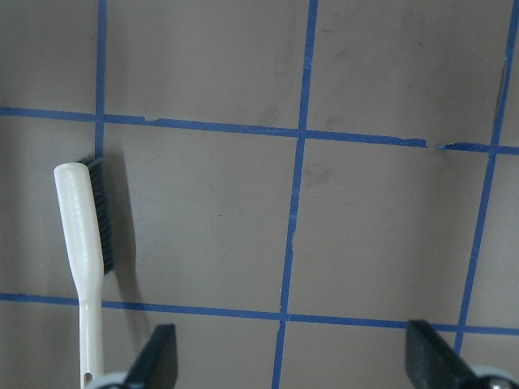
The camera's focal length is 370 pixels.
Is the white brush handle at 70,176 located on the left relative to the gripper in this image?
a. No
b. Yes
b
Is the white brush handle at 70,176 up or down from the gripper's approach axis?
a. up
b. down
a
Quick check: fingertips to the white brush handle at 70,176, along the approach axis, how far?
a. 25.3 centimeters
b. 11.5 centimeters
a
